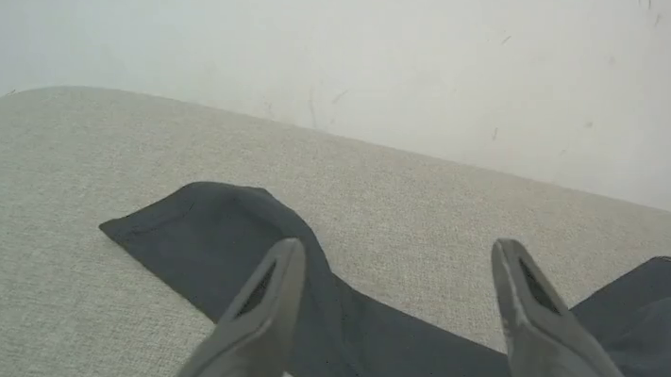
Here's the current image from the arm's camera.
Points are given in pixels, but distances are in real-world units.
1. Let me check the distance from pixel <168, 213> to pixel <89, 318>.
~8.4 centimeters
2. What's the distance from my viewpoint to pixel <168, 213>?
~32.2 centimeters
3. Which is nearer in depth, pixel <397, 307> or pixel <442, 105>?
pixel <397, 307>
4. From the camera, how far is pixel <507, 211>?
~40.4 centimeters
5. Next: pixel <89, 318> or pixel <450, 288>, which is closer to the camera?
pixel <89, 318>
